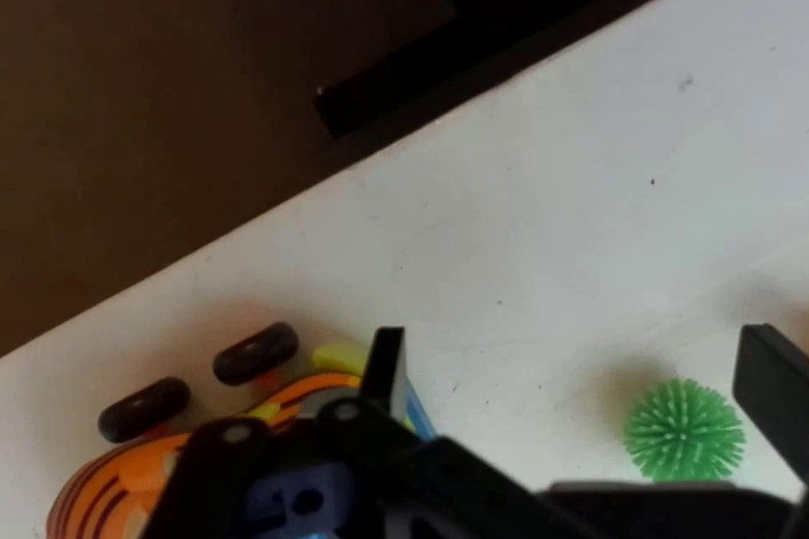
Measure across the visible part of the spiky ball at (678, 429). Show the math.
Actual size ≈ 3.9 cm
Opposite edges: (625, 431), (743, 427)
Size in the image = √((743 − 625)² + (431 − 427)²) = 118 px
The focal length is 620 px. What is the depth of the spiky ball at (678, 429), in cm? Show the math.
Depth = focal length × actual size / size in the image = 620 × 3.9 / 118 = 20.5 cm
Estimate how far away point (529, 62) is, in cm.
102.4
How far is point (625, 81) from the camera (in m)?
0.224
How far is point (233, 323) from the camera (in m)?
0.226
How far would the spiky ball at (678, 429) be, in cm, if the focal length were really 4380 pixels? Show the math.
Depth = focal length × actual size / size in the image = 4380 × 3.9 / 118 = 144.8 cm
